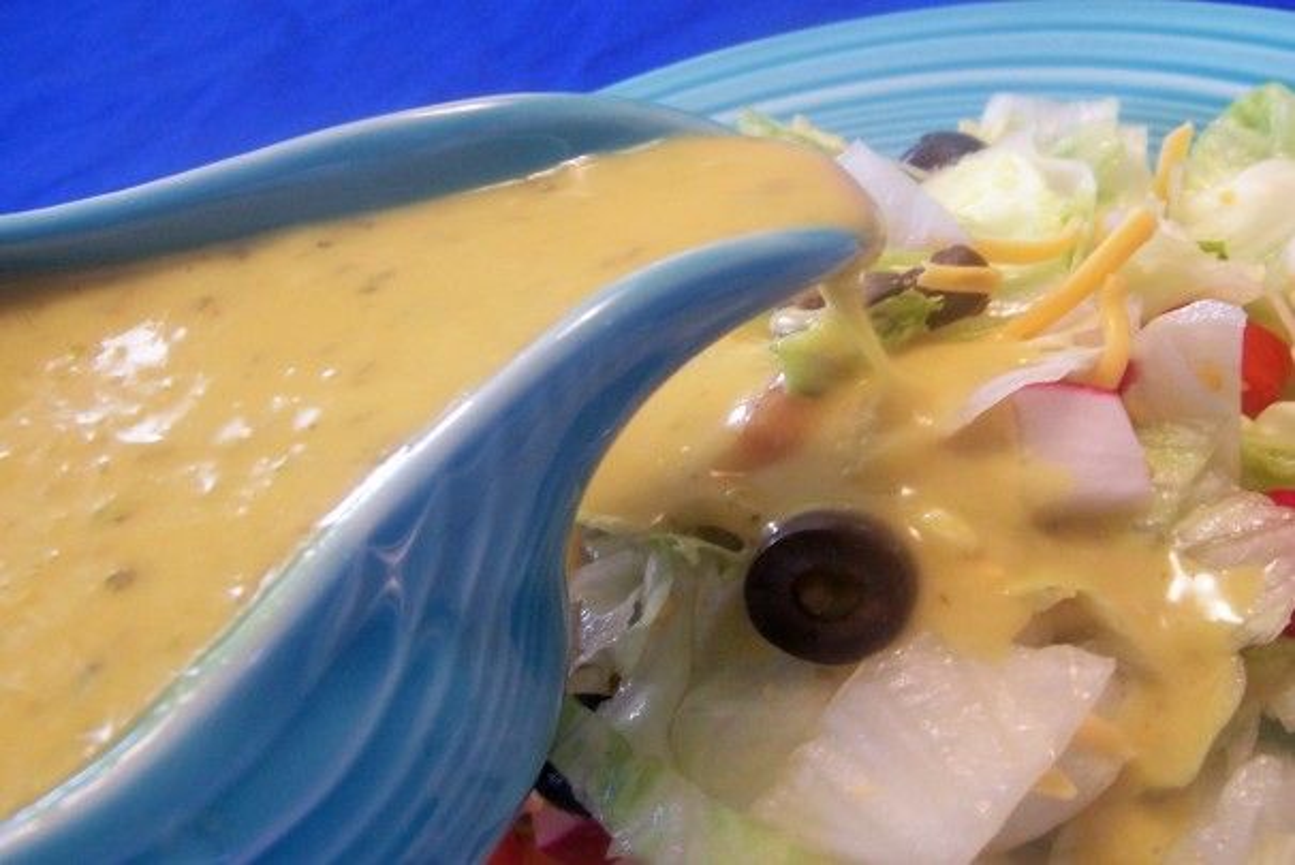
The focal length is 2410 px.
Prompt: Depth-wise, how much farther is the shredded cheddar cheese seen at (1086, 276) than the spot at pixel (332, 567)?
[A] 20 millimetres
[B] 39 millimetres
[C] 76 millimetres
[D] 149 millimetres
Response: [C] 76 millimetres

Prompt: How long would a straight line from the radish slice seen at (1082, 449) to the shredded cheddar cheese seen at (1086, 276) be?
[A] 12 millimetres
[B] 24 millimetres
[C] 48 millimetres
[D] 6 millimetres
Response: [B] 24 millimetres

Prompt: How far away does the radish slice seen at (1082, 449) sit from the point where this was shot?
[A] 546 millimetres
[B] 269 millimetres
Response: [B] 269 millimetres

Prompt: How much distance separates the camera from the spot at pixel (223, 712)?
[A] 97 millimetres
[B] 203 millimetres
Response: [B] 203 millimetres

Prompt: How far is the black olive slice seen at (832, 586) from me, looking through this camera?
[A] 158 millimetres
[B] 737 millimetres
[C] 264 millimetres
[D] 441 millimetres
Response: [C] 264 millimetres

Prompt: Is the gap between the camera and the spot at pixel (819, 43) smaller than 1000 millimetres?
[A] No
[B] Yes
Response: [B] Yes

Prompt: Work out how far the spot at pixel (231, 180) is from the camera's viewpoint.
[A] 413 millimetres
[B] 668 millimetres
[C] 256 millimetres
[D] 158 millimetres
Response: [C] 256 millimetres

